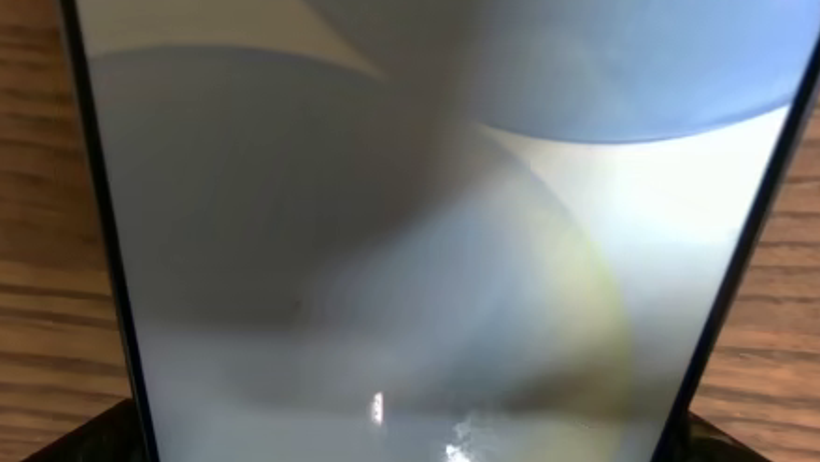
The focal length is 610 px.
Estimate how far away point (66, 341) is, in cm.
11.2
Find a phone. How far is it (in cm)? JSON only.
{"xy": [445, 90], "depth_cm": 6.6}
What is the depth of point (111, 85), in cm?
6.5
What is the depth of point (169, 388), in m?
0.082
